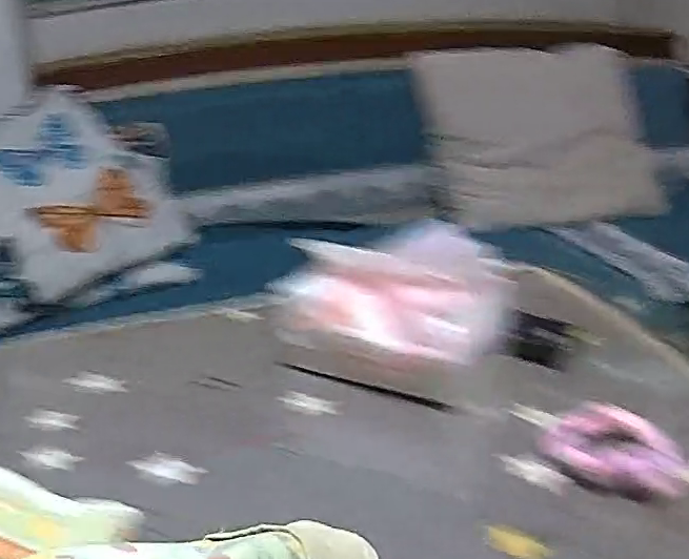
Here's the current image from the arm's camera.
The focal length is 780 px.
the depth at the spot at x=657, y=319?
1.48 m
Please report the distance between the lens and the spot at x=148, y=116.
1.81 m
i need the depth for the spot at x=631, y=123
1.97 m
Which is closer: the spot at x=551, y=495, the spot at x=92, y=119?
The spot at x=551, y=495
